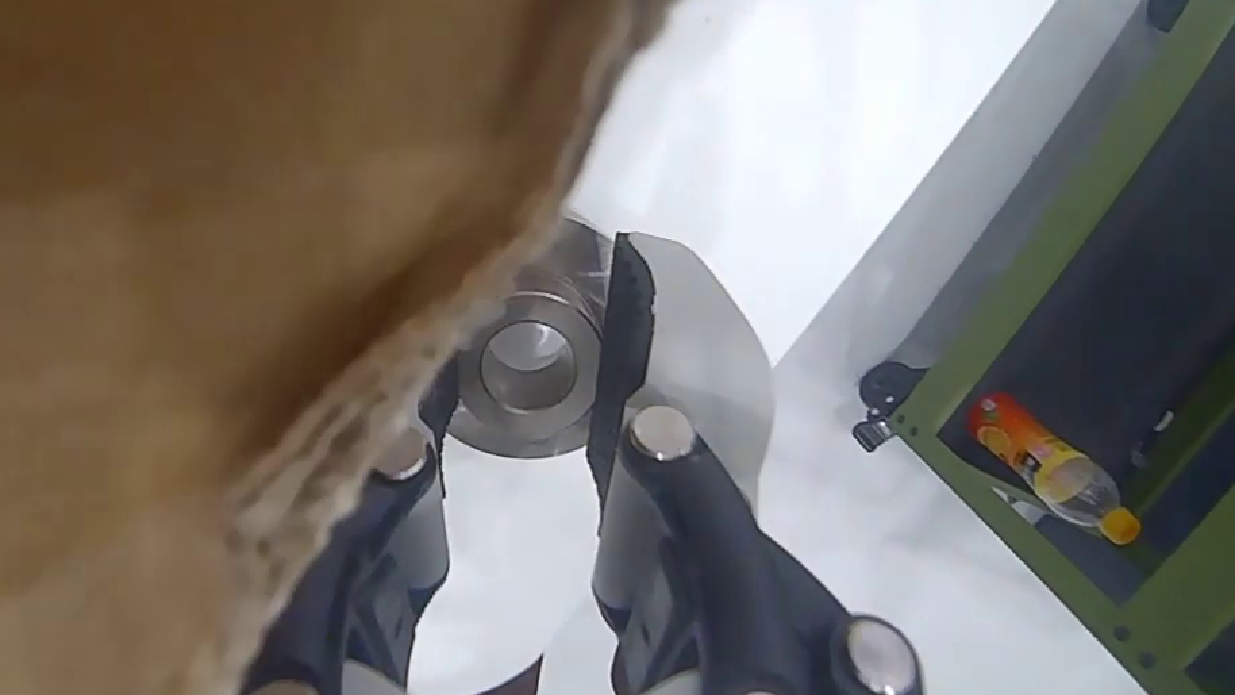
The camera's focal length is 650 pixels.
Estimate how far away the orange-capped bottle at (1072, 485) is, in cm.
62.2
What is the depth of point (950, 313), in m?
0.84
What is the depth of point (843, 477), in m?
0.93
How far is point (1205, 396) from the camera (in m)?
0.73
